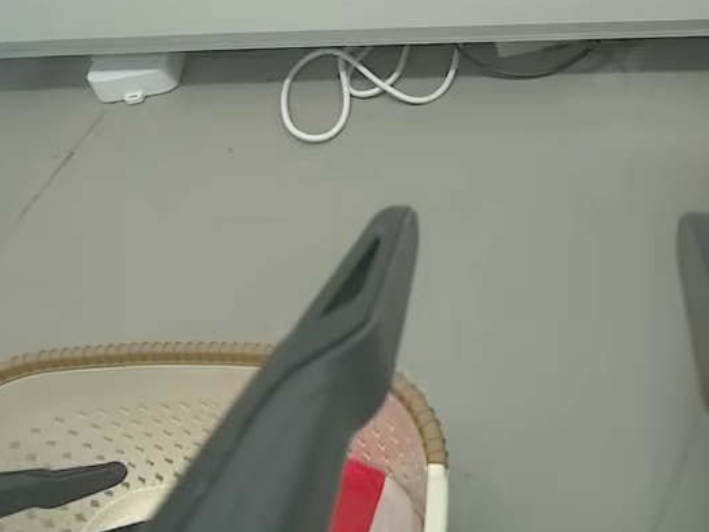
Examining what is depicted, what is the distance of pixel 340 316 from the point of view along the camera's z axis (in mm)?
89

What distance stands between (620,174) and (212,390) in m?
0.40

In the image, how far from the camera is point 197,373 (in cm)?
40.8

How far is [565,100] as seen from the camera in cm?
67.9

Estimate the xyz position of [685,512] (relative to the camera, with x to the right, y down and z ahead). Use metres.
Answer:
(0.216, 0.169, 0.415)

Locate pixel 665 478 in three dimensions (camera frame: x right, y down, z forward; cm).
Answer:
(21.0, 15.1, 43.2)

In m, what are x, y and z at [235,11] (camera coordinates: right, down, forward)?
(-0.123, -0.266, 0.726)

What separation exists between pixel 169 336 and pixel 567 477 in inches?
13.81

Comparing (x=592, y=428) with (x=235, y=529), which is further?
(x=592, y=428)

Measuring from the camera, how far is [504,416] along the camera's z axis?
1.619 feet

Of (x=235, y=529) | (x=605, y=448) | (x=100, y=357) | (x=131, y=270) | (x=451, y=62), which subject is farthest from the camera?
(x=451, y=62)

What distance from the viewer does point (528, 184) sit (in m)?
0.62

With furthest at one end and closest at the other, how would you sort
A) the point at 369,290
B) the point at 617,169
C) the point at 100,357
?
the point at 617,169 > the point at 100,357 > the point at 369,290

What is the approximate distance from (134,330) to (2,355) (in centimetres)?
11.0

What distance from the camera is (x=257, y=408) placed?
0.260ft

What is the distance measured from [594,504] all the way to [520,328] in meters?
0.15

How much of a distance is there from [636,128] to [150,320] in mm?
487

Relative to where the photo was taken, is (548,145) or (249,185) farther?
(249,185)

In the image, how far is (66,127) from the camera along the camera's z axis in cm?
84.6

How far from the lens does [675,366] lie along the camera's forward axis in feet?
1.55

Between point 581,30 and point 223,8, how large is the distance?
0.37m

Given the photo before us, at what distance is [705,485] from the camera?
1.378 feet

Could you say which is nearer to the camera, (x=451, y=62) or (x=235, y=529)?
(x=235, y=529)
